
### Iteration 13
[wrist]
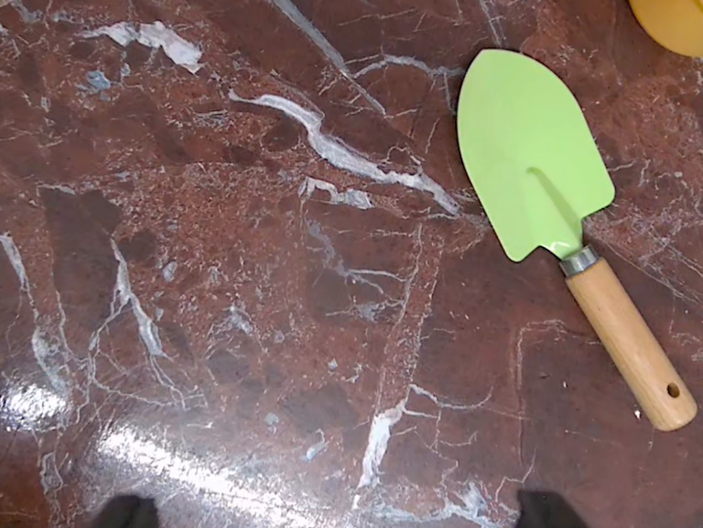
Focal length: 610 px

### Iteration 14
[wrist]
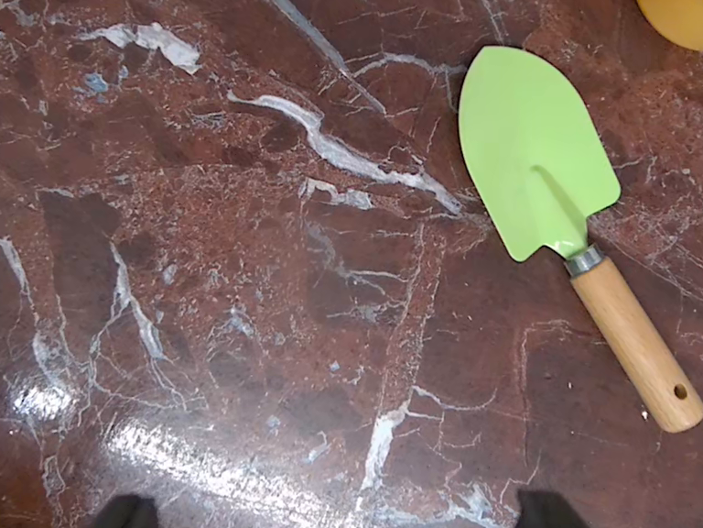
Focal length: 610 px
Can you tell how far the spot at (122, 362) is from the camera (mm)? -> 292 millimeters
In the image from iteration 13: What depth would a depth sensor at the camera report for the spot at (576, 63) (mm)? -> 320 millimeters
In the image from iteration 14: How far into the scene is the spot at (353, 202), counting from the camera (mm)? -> 302 millimeters
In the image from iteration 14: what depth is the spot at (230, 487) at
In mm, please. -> 307 millimeters
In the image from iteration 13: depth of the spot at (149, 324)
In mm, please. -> 293 millimeters
